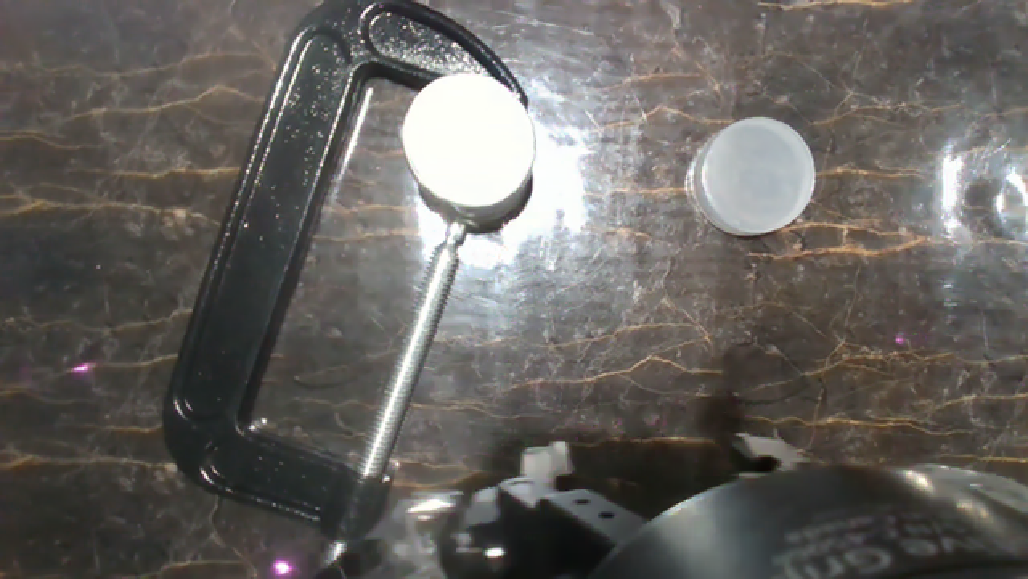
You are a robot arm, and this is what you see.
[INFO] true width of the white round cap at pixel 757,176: 6.7 cm
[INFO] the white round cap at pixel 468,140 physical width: 6.3 cm
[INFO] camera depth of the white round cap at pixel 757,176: 41.4 cm
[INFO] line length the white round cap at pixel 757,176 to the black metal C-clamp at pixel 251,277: 29.1 cm
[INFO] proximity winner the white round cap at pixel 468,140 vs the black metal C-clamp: the white round cap
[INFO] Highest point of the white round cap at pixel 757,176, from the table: 1.9 cm
